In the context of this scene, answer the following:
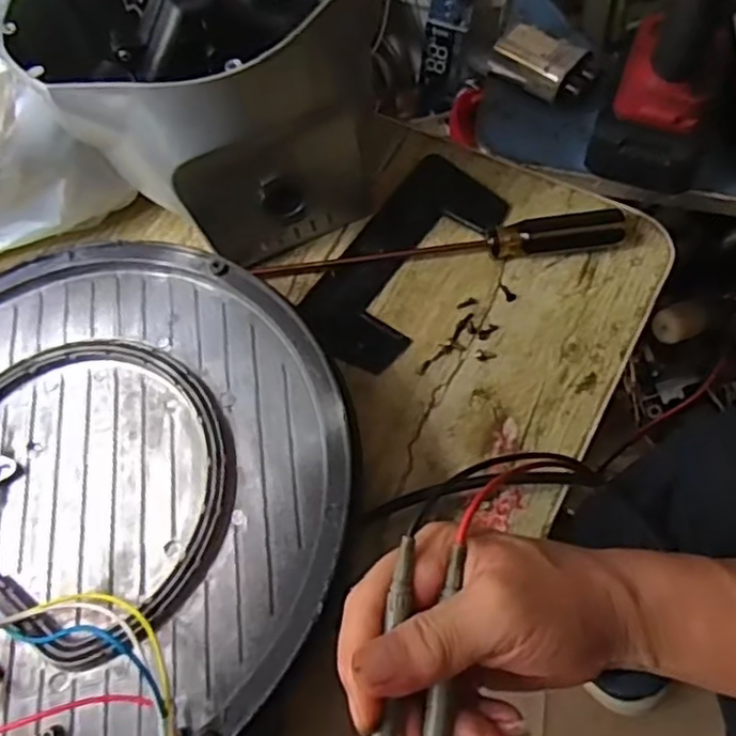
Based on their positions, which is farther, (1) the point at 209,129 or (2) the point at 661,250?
(2) the point at 661,250

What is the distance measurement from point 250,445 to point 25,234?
10.86 inches

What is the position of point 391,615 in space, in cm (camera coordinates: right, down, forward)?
(1.0, 10.3, 29.9)

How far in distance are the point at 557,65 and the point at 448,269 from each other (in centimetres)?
19.0

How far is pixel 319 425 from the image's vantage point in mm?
382

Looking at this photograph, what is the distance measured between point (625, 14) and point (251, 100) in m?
0.326

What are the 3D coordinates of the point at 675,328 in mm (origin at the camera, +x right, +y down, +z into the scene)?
(314, -41, 699)

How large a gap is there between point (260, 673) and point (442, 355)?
0.730 ft

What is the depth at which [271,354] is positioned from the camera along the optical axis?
40.9 centimetres

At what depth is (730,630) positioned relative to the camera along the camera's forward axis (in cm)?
29.9

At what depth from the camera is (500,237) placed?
0.474 metres

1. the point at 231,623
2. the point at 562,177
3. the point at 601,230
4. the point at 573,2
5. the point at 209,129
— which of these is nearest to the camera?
the point at 231,623

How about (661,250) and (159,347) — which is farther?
(661,250)

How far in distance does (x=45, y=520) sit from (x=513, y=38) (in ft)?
1.555

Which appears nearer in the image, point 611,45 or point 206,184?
point 206,184

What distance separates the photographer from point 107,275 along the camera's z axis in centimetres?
44.5

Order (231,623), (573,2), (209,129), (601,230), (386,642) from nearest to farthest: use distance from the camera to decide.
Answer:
(386,642) < (231,623) < (209,129) < (601,230) < (573,2)

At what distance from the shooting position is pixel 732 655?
11.83 inches

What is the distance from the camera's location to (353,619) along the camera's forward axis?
0.993 feet

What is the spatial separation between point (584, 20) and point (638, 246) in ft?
0.750

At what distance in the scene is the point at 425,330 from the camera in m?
0.478

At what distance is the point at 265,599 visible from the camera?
1.166 feet

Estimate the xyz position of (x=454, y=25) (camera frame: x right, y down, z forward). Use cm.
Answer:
(10.5, -41.5, 81.9)
